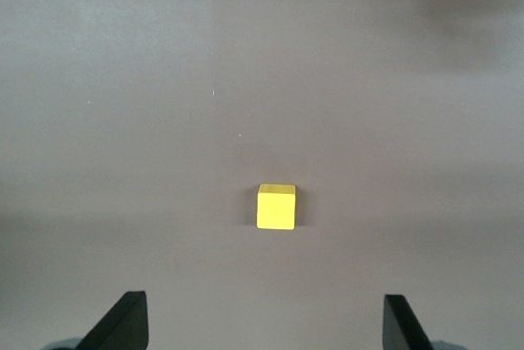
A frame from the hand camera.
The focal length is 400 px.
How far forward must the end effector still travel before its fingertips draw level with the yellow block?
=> Approx. 14.2 in.
